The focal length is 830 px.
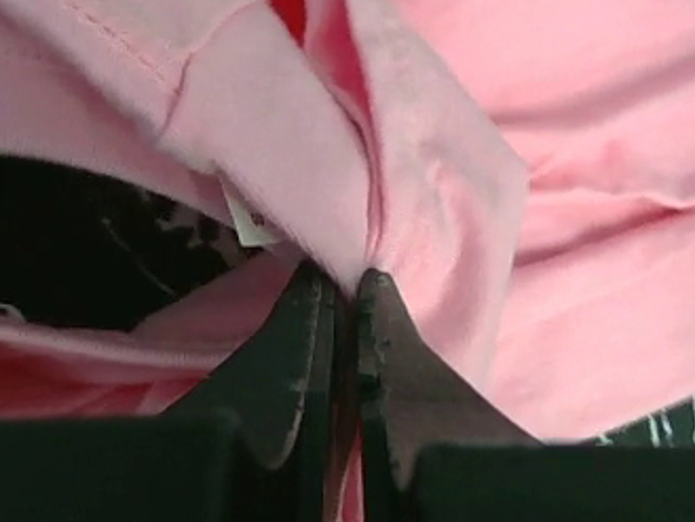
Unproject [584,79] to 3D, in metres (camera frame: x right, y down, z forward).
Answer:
(0.093, -0.071, 0.316)

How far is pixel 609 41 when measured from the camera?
31.8 centimetres

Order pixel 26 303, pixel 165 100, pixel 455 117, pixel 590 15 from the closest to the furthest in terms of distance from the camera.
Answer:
1. pixel 165 100
2. pixel 455 117
3. pixel 26 303
4. pixel 590 15

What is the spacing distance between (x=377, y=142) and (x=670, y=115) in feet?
0.764

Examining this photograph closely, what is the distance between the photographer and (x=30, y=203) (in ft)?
0.712

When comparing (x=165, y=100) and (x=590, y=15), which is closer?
(x=165, y=100)

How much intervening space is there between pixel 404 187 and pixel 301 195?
0.084ft

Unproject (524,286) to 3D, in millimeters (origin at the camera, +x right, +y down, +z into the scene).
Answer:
(66, 9, 307)

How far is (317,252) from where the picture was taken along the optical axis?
143 mm

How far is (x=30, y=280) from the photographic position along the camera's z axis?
0.221m

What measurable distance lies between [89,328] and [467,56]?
0.150 meters

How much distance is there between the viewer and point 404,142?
0.527 feet

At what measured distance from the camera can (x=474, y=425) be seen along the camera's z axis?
0.081m

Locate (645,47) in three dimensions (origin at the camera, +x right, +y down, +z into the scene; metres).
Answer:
(0.124, -0.089, 0.332)

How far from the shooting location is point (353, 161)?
0.494ft

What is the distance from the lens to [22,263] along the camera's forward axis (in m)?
0.219

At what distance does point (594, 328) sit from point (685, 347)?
6.8 cm

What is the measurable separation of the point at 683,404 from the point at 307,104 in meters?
0.321

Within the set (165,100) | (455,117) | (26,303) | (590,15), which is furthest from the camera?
(590,15)

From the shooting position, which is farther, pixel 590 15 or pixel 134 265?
pixel 590 15

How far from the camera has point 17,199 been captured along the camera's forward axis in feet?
0.705

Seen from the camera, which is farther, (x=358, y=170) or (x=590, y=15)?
(x=590, y=15)
